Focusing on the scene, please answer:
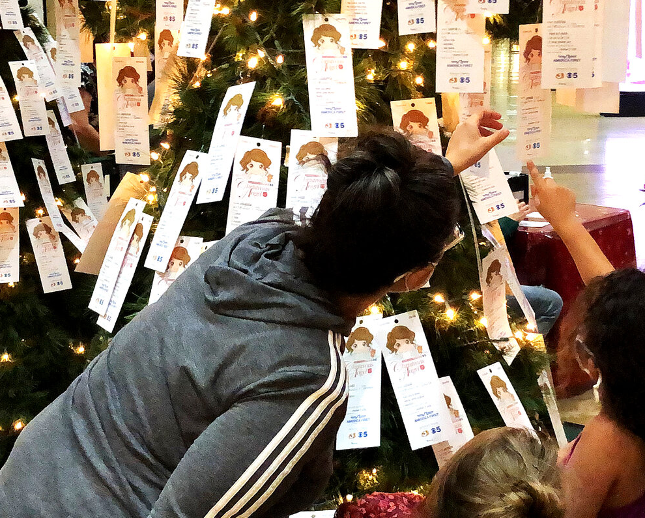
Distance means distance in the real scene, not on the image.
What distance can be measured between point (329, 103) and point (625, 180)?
23.7 ft

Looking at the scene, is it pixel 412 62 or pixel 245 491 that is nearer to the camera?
pixel 245 491

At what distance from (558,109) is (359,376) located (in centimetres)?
1438

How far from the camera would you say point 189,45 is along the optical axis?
2184 millimetres

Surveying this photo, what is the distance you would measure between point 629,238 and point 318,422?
3665mm

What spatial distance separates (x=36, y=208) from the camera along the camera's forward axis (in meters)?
3.07

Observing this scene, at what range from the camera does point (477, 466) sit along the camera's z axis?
1301mm

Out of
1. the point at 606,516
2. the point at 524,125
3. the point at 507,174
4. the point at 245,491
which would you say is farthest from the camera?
the point at 507,174

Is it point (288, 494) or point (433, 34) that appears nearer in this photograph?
point (288, 494)

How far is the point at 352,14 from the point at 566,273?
2.46m

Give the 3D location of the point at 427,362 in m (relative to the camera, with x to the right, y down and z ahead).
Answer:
(0.23, 0.23, 2.06)

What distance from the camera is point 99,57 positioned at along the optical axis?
2647mm

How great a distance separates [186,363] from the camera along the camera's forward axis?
117 cm

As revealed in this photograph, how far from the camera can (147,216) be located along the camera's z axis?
2383mm

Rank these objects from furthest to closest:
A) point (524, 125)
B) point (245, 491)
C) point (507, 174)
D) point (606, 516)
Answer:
1. point (507, 174)
2. point (524, 125)
3. point (606, 516)
4. point (245, 491)

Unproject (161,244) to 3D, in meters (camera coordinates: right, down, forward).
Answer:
(-0.39, -0.03, 2.21)

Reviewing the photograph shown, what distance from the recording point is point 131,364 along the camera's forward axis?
123 centimetres

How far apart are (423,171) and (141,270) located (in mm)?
1466

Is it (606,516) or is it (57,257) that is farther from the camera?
(57,257)

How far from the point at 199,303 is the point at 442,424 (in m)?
0.98

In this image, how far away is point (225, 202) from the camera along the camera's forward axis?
85.5 inches

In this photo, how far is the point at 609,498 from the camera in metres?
1.66

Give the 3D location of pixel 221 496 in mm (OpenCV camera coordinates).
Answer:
(-120, 280, 1099)
